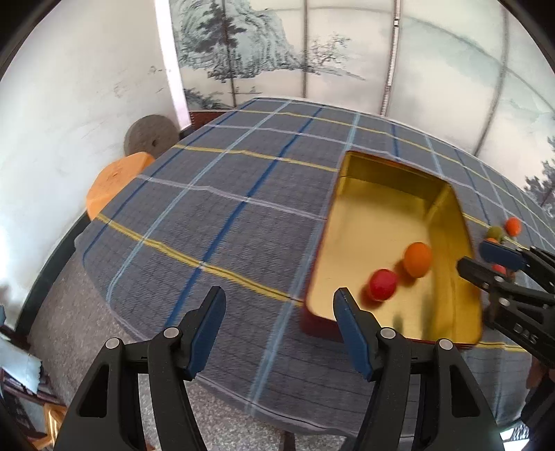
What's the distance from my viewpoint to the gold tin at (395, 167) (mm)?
approximately 259 mm

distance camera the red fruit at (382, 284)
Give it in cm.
approximately 17 cm

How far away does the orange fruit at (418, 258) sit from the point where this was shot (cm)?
approximately 18 cm

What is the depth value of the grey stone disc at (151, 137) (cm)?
approximately 121 cm

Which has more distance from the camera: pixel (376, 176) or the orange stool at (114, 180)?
the orange stool at (114, 180)

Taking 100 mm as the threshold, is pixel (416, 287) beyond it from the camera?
yes

